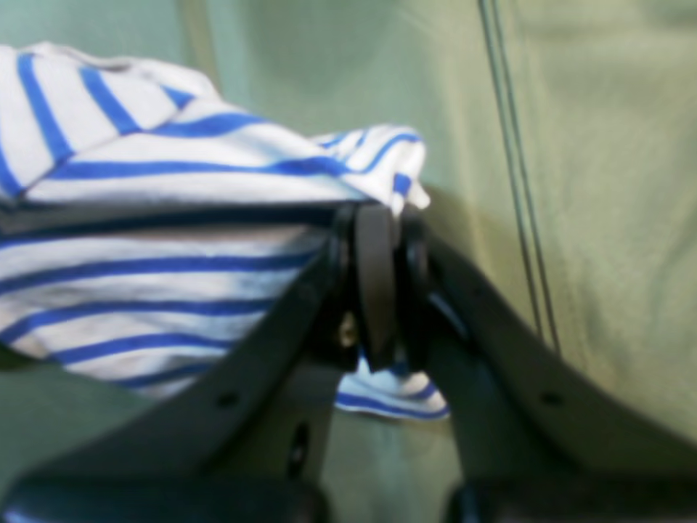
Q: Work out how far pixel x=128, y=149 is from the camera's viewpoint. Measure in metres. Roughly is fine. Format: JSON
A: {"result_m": 0.15}
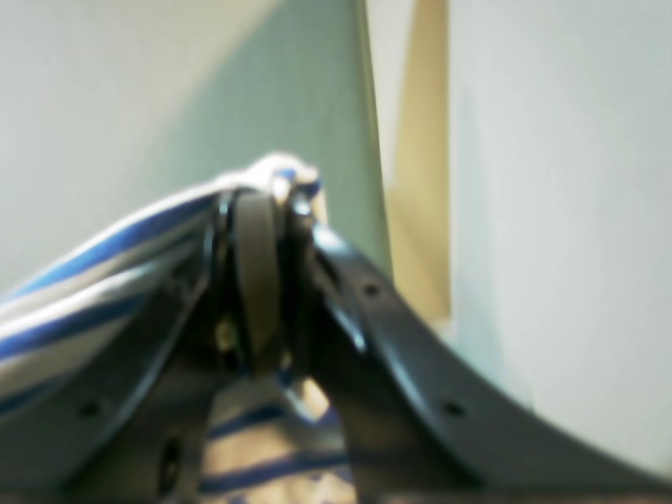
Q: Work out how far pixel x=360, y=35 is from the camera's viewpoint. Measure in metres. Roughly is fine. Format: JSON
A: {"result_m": 0.31}
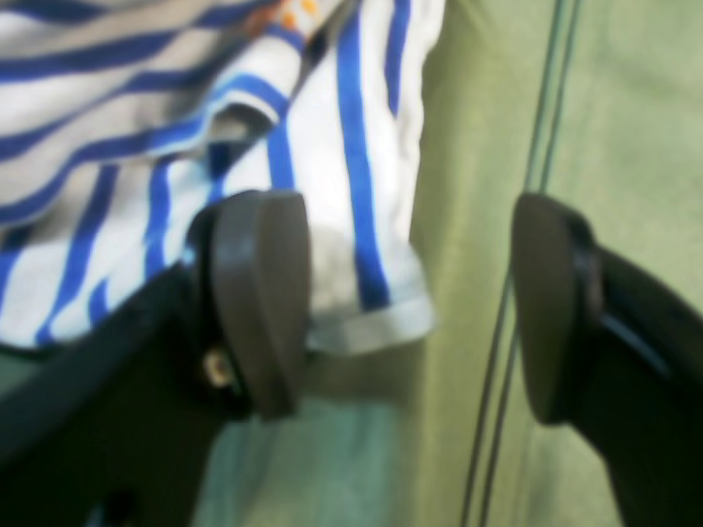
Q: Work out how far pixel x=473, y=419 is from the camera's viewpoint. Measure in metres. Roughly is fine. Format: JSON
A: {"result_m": 0.16}
